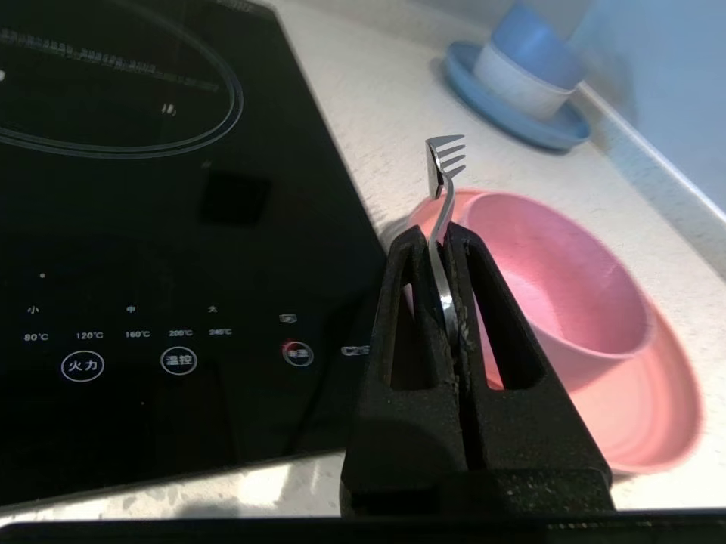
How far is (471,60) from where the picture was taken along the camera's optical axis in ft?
1.693

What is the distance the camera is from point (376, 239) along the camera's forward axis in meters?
0.280

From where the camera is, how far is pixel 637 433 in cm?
23.1

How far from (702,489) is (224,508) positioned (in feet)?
0.798

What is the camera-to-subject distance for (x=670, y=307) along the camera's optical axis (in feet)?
1.214

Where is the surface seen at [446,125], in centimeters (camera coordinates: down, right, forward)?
(-12.8, 7.4, 42.8)

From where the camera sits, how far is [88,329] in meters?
0.181

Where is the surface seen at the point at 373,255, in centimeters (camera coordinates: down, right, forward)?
(-0.9, 0.6, 27.0)

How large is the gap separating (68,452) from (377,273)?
15.6 cm

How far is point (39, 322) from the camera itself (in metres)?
0.176

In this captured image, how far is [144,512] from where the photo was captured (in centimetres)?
15.1

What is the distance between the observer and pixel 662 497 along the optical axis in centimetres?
22.9
